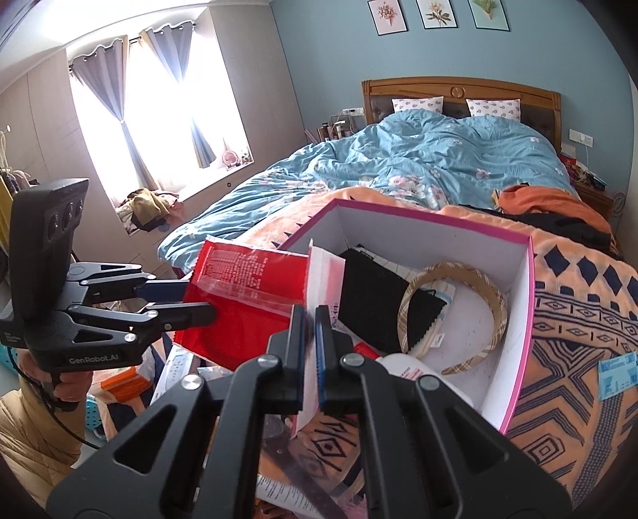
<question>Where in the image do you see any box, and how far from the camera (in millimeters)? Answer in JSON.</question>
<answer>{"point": [439, 240], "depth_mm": 293}</answer>
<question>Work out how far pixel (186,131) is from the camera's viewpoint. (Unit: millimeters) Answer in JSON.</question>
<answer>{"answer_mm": 2024}</answer>
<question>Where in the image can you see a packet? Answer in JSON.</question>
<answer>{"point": [247, 288]}</answer>
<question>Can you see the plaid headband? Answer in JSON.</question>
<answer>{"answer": true}</answer>
